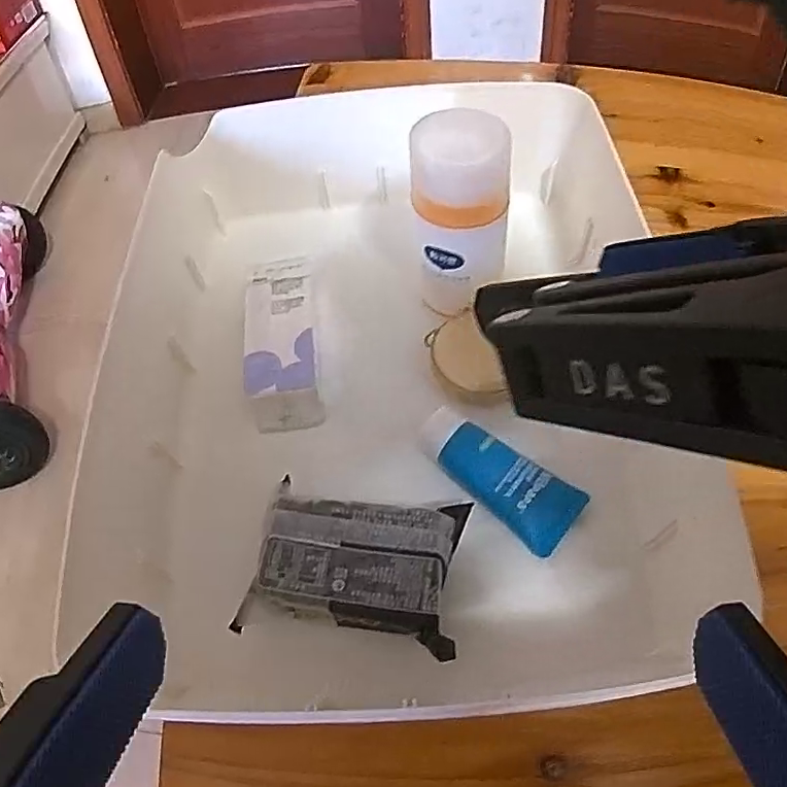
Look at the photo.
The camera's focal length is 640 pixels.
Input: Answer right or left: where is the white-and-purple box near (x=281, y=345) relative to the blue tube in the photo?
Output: left
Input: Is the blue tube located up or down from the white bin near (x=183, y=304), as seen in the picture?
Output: down
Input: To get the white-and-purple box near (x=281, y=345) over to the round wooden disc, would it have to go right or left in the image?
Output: right
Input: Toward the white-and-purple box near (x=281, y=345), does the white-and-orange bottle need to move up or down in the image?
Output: down
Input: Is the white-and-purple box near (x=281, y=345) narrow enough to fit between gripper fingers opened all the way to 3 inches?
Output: yes
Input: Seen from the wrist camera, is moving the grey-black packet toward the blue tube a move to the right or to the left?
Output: right
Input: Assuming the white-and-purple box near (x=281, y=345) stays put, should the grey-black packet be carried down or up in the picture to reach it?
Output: up
